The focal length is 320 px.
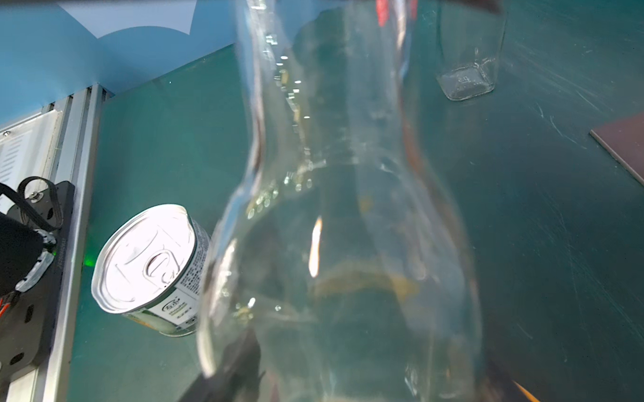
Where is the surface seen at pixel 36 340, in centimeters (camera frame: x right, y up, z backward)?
(-23.9, -10.7, -29.9)

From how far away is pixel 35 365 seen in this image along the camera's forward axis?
11.61 inches

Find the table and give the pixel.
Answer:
(578, 242)

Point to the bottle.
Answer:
(348, 242)

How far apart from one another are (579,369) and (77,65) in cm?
72.9

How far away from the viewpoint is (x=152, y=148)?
0.44m

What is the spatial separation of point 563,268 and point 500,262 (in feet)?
0.14

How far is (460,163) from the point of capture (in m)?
0.30

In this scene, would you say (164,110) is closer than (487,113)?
No

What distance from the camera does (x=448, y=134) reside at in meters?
0.32

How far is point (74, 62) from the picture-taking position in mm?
535

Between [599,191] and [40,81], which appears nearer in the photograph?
[599,191]

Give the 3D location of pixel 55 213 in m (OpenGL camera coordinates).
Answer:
(-0.294, -0.010, -0.379)

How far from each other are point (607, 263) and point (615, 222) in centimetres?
3.6

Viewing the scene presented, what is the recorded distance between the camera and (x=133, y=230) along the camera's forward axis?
0.28m

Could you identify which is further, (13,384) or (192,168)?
(192,168)

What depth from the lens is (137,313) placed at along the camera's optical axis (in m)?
0.24

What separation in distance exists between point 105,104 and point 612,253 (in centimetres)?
67.2

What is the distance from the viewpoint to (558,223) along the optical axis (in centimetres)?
24.4
